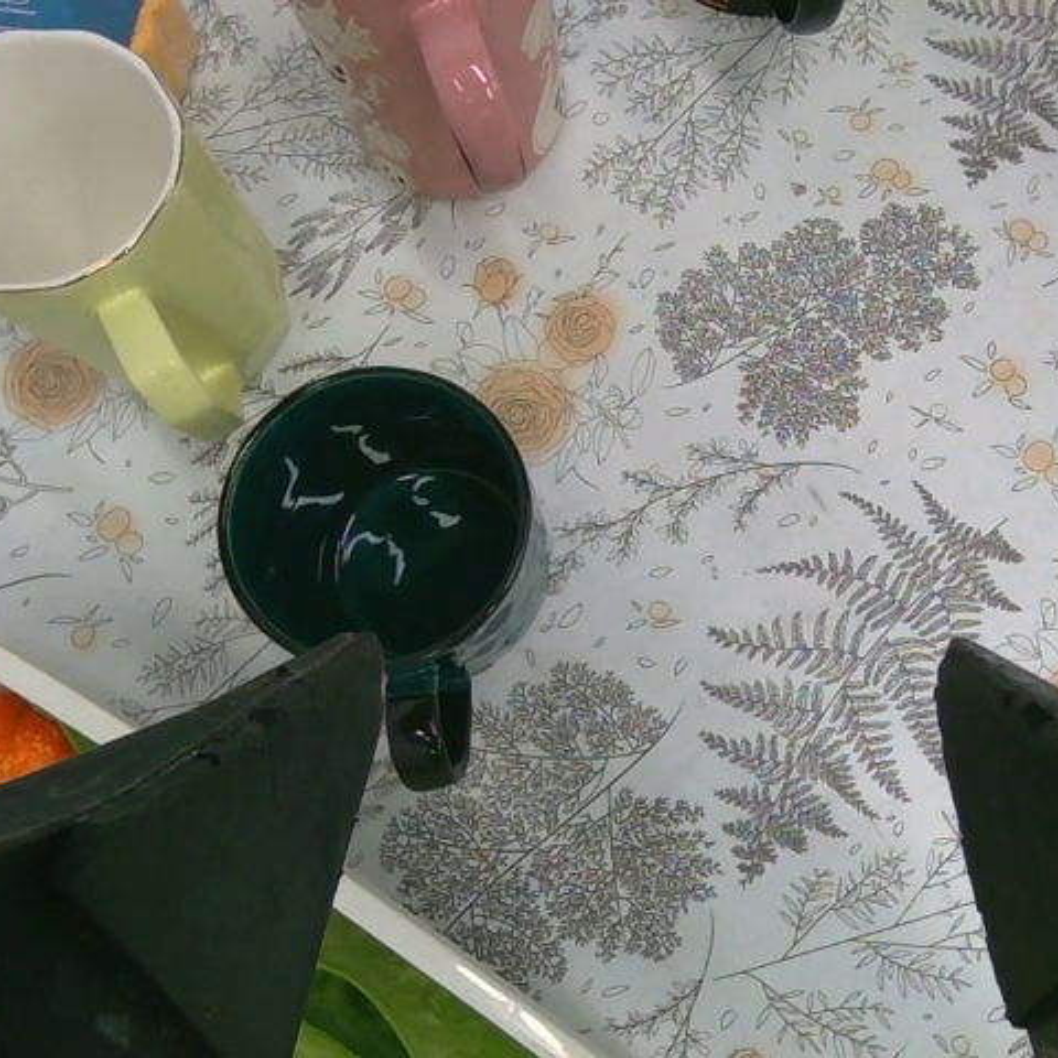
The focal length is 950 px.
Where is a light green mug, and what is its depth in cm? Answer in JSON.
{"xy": [60, 203], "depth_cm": 28.7}
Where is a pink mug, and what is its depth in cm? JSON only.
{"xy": [444, 65], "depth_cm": 26.8}
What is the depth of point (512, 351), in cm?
36.8
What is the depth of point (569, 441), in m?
0.360
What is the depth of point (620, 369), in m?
0.367
